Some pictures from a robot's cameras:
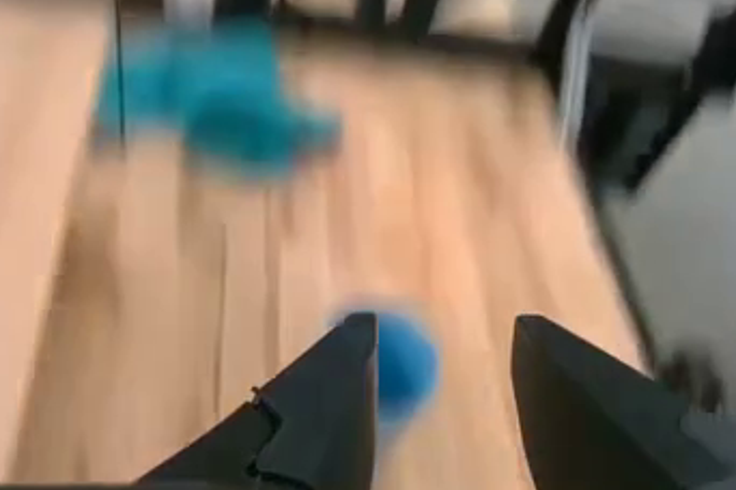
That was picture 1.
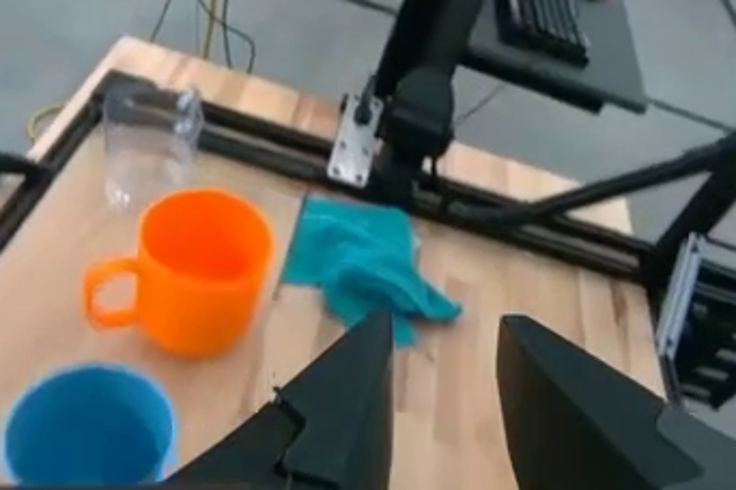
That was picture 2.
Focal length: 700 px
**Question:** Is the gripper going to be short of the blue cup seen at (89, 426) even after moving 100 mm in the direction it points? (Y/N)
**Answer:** Y

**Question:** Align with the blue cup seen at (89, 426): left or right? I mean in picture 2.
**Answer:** left

